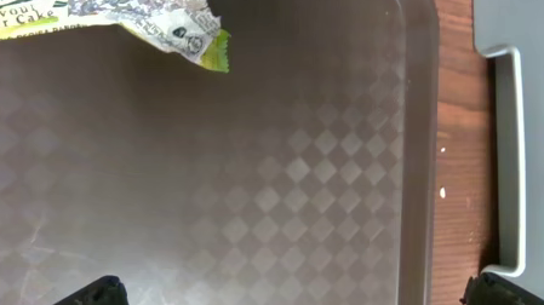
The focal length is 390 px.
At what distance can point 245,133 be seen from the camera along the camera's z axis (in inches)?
8.93

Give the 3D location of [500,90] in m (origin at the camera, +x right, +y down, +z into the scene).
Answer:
(0.165, -0.045, 0.273)

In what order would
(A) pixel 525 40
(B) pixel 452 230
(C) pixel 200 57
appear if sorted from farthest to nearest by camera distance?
(B) pixel 452 230 > (A) pixel 525 40 > (C) pixel 200 57

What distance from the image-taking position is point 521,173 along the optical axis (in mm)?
242

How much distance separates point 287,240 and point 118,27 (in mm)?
149

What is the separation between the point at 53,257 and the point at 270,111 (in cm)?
13.5

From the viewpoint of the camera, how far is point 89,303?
0.273 feet

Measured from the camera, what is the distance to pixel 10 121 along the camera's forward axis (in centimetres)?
19.5

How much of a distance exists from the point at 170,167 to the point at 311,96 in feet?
0.304

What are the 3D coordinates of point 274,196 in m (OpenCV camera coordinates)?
(0.002, 0.026, 0.230)

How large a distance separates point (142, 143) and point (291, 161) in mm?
83

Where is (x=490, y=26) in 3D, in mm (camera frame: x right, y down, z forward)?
(153, -89, 267)

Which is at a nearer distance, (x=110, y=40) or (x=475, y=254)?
(x=110, y=40)

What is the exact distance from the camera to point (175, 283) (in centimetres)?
21.3

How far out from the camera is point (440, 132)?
269mm

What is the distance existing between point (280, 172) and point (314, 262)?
2.29 inches

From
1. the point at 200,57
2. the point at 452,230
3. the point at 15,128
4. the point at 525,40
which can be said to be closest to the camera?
the point at 200,57

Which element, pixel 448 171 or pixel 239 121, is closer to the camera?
pixel 239 121

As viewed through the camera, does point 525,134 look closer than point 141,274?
No

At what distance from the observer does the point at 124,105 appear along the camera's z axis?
209mm

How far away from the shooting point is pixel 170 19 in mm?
166

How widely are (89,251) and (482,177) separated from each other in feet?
0.851

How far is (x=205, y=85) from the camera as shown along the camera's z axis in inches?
8.72
